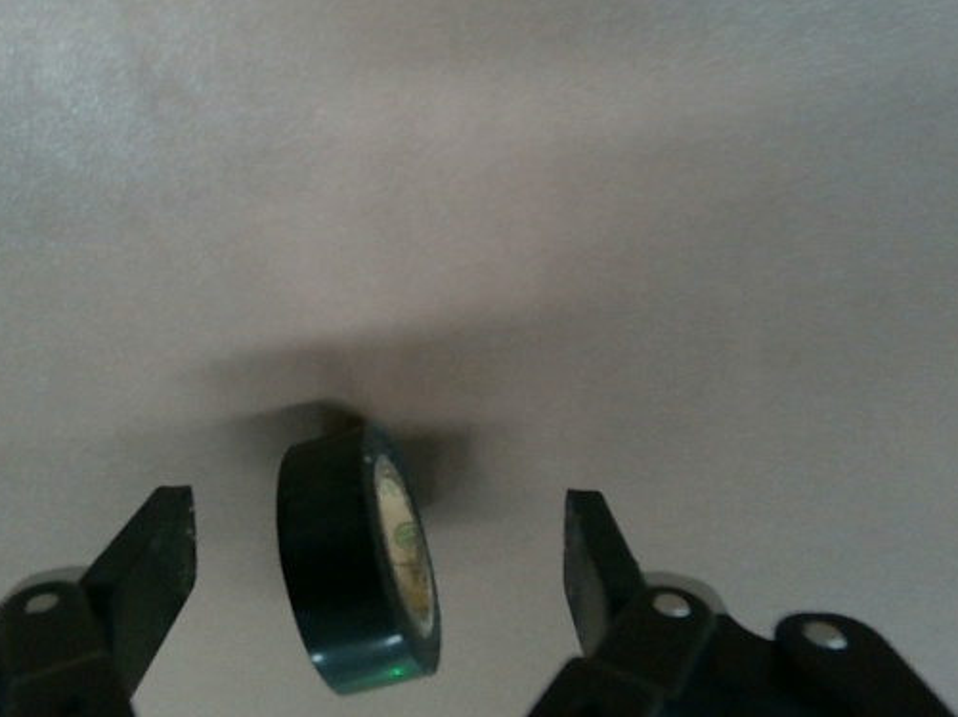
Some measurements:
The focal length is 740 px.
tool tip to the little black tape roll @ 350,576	3.4 cm
